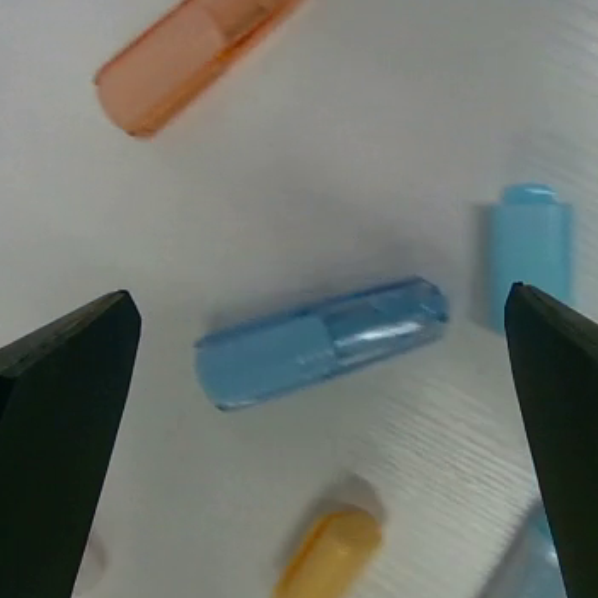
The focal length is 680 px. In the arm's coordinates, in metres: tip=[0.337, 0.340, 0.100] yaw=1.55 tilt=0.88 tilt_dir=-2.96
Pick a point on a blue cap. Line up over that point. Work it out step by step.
Blue cap: pixel (278, 355)
Going straight down, the gripper lands at: (377, 272)
Offset right in the image ≈ -0.028 m
Offset up in the image ≈ -0.025 m
Image right, in the arm's axes = (cos(yaw), sin(yaw)) = (cos(1.55), sin(1.55)) = (0.021, 1.000)
Image up, in the arm's axes = (-sin(yaw), cos(yaw)) = (-1.000, 0.021)
Move = offset right × image right + offset up × image up = -0.028 × (0.021, 1.000) + (-0.025) × (-1.000, 0.021) = (0.024, -0.029) m
Target = tip + move = (0.337, 0.340) + (0.024, -0.029) = (0.361, 0.311) m
Distance to move = √(0.024² + (-0.029)²) = 0.038 m
Already lined up (within 0.02 m)? 0.038 ≥ 0.02, so no
